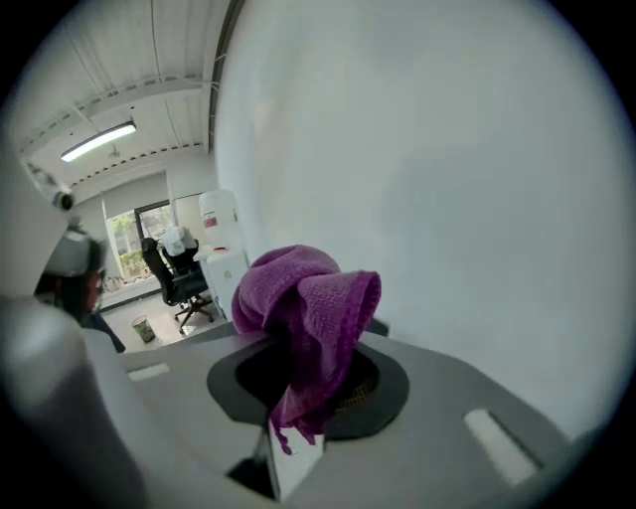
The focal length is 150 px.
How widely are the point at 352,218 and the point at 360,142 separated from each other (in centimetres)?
9.8

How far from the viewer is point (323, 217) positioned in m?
0.252

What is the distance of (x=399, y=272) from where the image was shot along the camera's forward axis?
0.532 feet

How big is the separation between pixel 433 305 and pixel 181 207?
395.5 cm

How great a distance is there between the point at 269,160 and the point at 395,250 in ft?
1.301

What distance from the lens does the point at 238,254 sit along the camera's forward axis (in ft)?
3.383

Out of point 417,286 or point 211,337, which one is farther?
point 211,337

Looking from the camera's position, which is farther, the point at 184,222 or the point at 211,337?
the point at 184,222

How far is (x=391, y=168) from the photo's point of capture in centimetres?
13.7

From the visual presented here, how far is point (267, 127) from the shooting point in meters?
0.332

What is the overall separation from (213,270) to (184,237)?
1.319 m

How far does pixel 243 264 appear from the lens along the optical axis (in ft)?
3.468

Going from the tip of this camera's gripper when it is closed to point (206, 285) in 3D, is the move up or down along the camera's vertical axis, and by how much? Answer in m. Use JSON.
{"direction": "down", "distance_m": 0.414}

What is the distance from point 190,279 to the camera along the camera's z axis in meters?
1.663

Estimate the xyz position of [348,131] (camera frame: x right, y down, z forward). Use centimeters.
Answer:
(3.9, -15.5, 16.1)

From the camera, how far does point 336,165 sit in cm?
19.6

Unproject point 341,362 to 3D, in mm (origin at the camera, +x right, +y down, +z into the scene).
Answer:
(12, 59, 69)

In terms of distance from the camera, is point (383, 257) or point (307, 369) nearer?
point (307, 369)

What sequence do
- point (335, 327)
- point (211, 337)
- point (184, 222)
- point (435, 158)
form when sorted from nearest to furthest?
point (335, 327), point (435, 158), point (211, 337), point (184, 222)

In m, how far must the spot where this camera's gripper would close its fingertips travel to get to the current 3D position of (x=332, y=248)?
0.163

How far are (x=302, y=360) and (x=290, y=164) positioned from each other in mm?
333

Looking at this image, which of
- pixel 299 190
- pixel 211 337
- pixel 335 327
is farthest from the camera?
pixel 211 337

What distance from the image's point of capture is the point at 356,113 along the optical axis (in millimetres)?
142

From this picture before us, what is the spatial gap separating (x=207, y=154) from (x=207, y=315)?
3.462m

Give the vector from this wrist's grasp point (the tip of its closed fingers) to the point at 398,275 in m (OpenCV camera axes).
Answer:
(0.103, -0.025, 0.058)

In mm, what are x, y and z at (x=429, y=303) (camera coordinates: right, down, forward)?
(122, 57, 137)

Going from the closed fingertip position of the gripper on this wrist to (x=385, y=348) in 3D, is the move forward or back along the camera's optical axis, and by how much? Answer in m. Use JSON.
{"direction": "back", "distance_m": 0.033}
